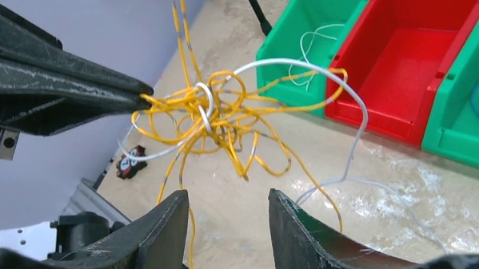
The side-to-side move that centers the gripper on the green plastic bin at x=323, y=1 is 14.0 centimetres right.
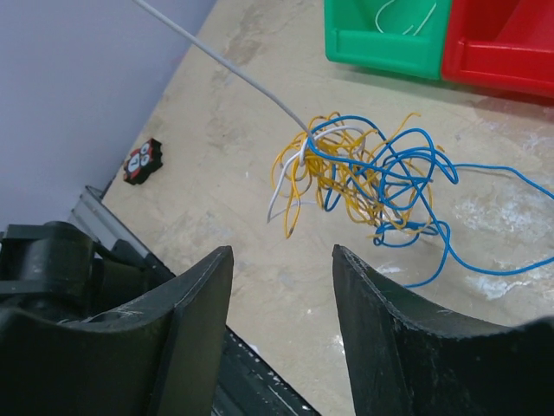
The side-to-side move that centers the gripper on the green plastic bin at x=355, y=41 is 6.5 centimetres right.
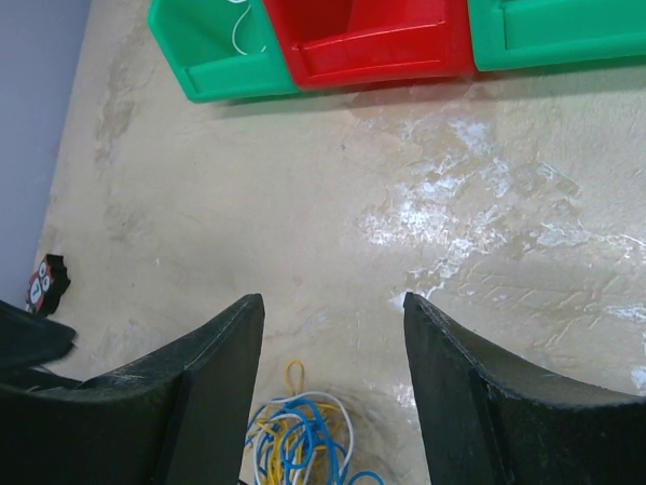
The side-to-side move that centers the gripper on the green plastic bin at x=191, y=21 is 11.3 centimetres left.
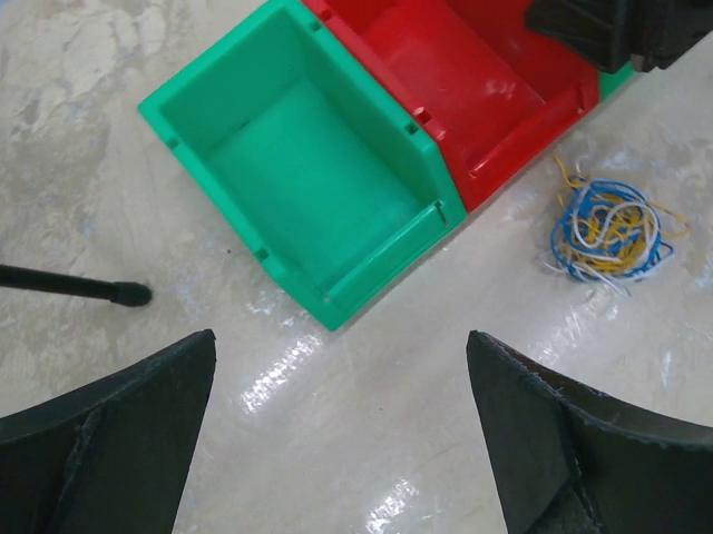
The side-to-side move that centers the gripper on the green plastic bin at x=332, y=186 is 1.4 centimetres left.
